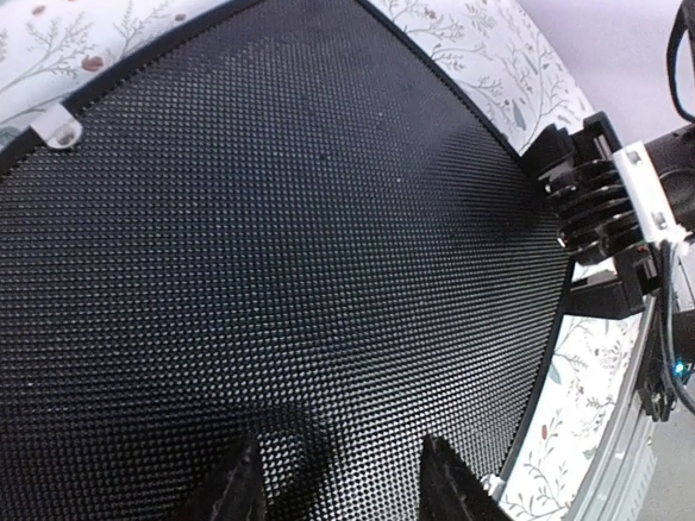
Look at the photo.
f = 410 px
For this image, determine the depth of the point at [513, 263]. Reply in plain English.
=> Around 16.4 cm.
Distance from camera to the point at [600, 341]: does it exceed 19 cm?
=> Yes
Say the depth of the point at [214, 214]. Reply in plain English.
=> The point at [214, 214] sits about 11.0 cm away.
